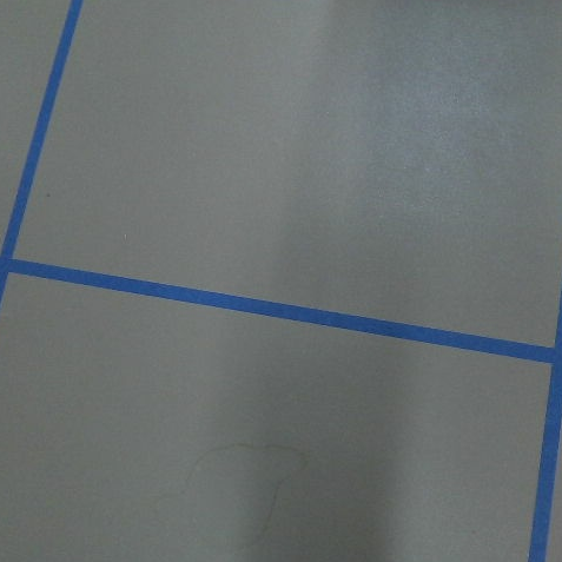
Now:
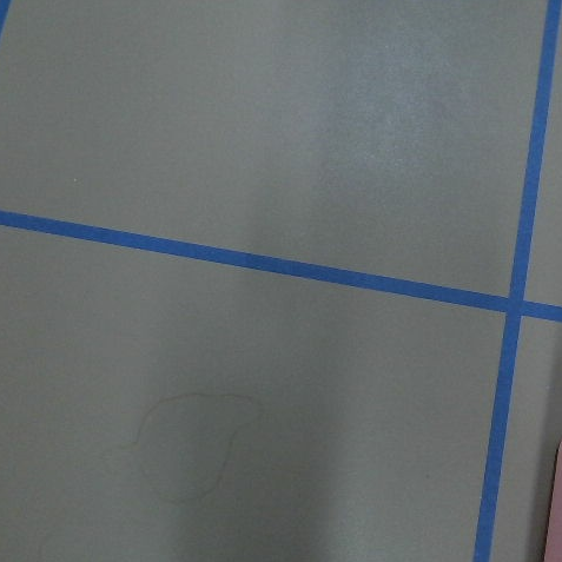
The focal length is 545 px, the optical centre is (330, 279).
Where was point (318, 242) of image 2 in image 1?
[359, 293]
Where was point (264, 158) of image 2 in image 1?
[305, 210]
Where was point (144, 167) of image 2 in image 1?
[190, 222]
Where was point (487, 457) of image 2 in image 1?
[534, 513]
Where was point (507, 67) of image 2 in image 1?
[548, 111]
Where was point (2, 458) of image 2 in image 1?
[62, 505]
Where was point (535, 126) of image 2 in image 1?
out of view
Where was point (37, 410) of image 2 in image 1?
[92, 459]
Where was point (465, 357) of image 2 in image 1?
[511, 410]
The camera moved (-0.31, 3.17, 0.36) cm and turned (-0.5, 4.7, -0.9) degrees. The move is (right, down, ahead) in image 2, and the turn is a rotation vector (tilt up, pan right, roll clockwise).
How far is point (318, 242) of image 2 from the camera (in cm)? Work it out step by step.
Match in image 1: (359, 293)
Lens distortion: small
With the camera's turn undone = (359, 293) rotated by (0.5, -4.7, 0.9) degrees = (314, 288)
Parallax in y = 288 - 242 = 46 px
Pixels from centre = 288 - 279 = 9 px
Depth = (focal length · move down - pixels from centre · move ahead) / parallax = (545 · 3.17 - 9 · 0.36) / 46 = (1727.65 - 3.24) / 46 = 1724.41 / 46 = 37.5 cm
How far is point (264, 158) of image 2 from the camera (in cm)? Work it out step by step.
Match in image 1: (305, 210)
Lens distortion: small
With the camera's turn undone = (305, 210) rotated by (0.5, -4.7, 0.9) degrees = (261, 204)
Parallax in y = 204 - 158 = 46 px
Pixels from centre = 204 - 279 = -75 px
Depth = (focal length · move down - pixels from centre · move ahead) / parallax = (545 · 3.17 - (-75) · 0.36) / 46 = (1727.65 - (-27)) / 46 = 1754.65 / 46 = 38.1 cm
